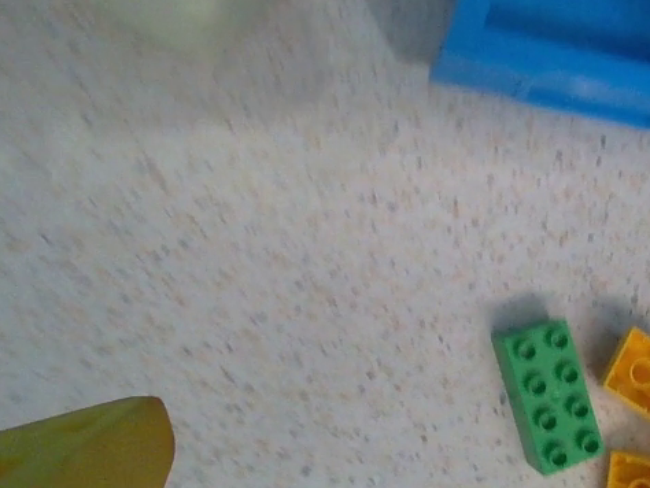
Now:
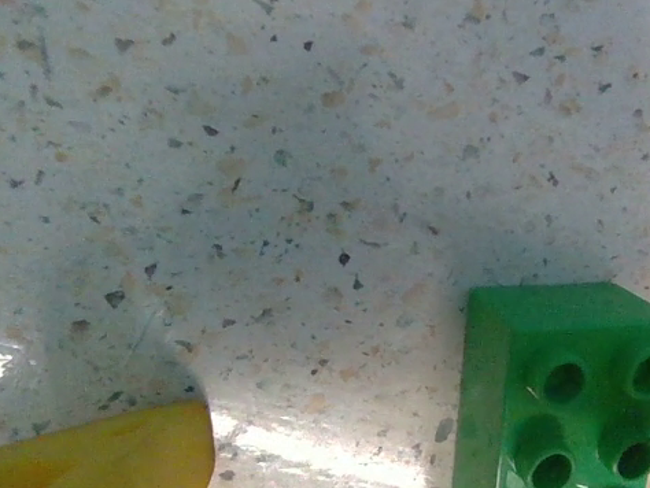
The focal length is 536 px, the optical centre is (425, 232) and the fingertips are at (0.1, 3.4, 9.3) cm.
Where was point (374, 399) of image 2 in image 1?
[470, 391]
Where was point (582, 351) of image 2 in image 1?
[532, 340]
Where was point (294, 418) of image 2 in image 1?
[442, 407]
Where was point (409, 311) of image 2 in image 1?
[470, 352]
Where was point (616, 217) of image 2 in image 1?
[538, 290]
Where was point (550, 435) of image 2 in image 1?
[535, 375]
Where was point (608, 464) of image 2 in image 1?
[559, 379]
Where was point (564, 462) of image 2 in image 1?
[543, 383]
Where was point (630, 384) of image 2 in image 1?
[554, 346]
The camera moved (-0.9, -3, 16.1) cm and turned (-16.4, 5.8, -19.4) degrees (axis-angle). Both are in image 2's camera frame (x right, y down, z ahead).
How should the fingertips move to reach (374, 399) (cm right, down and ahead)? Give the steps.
Match in image 1: (470, 391)
Lens distortion: small
With the camera's turn undone = (470, 391) rotated by (16.4, -5.8, 19.4) degrees = (388, 232)
Parallax in y = 232 - 399 = -167 px
Pixels from centre = 232 - 232 = 0 px
Depth = (focal length * move down - pixels from centre * move ahead) / parallax = (536 * (-3) - 0 * 16.1) / (-167) = (-1608 - 0) / (-167) = -1608 / (-167) = 9.6 cm
Right of the camera = (x - centre x) * depth / focal length = (374 - 425) * 9.6 / 536 = -0.9 cm
Down from the camera = (y - centre y) * depth / focal length = (399 - 232) * 9.6 / 536 = 3.0 cm
Offset = (right, down, depth) - fingertips = (-0.9, 3.0, 9.6) - (0.1, 3.4, 9.3) = (-1.0, -0.4, 0.3) cm
Is that point where the fingertips would close? yes
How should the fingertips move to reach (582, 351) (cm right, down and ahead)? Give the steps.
Match in image 1: (532, 340)
Lens distortion: small
With the camera's turn undone = (532, 340) rotated by (16.4, -5.8, 19.4) degrees = (460, 207)
Parallax in y = 207 - 351 = -144 px
Pixels from centre = 207 - 232 = -25 px
Depth = (focal length * move down - pixels from centre * move ahead) / parallax = (536 * (-3) - (-25) * 16.1) / (-144) = (-1608 - (-402.5)) / (-144) = -1205.5 / (-144) = 8.4 cm
Right of the camera = (x - centre x) * depth / focal length = (582 - 425) * 8.4 / 536 = 2.5 cm
Down from the camera = (y - centre y) * depth / focal length = (351 - 232) * 8.4 / 536 = 1.9 cm
Offset = (right, down, depth) - fingertips = (2.5, 1.9, 8.4) - (0.1, 3.4, 9.3) = (2.4, -1.5, -0.9) cm
Is that point where the fingertips would close? maybe
